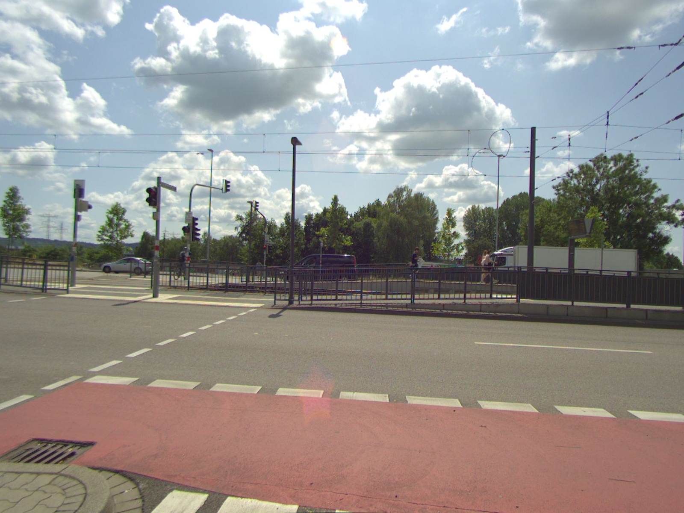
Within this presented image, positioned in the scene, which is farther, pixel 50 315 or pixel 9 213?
pixel 9 213

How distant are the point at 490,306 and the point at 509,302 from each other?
0.49 metres

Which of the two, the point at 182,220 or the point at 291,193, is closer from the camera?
the point at 291,193

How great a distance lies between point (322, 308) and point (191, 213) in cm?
1568

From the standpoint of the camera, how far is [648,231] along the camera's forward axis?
5167 cm

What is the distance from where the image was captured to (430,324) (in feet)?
31.0

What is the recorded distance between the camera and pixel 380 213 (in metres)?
69.7

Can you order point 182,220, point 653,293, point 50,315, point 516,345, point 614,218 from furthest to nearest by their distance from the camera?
point 614,218 > point 182,220 > point 653,293 > point 50,315 > point 516,345

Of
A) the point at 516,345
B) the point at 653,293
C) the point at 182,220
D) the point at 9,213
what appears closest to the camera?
the point at 516,345

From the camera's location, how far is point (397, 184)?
69.6 metres

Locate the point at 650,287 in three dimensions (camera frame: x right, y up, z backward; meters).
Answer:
(8.15, -0.78, -11.18)

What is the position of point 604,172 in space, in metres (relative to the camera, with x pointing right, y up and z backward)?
(31.17, 9.53, -50.33)

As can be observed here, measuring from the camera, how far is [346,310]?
10893 mm

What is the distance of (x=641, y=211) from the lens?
174ft

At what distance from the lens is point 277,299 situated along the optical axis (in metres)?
12.6

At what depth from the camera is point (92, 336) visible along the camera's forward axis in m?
6.79

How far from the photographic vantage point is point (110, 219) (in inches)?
1714

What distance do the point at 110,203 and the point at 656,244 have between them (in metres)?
62.7

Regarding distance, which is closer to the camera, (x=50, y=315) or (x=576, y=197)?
(x=50, y=315)

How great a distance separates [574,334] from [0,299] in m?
13.3

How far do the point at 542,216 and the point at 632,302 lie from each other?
171ft

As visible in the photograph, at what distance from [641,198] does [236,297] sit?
55.1 metres

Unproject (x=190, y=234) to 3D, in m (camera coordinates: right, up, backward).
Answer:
(-8.67, 1.23, -24.00)
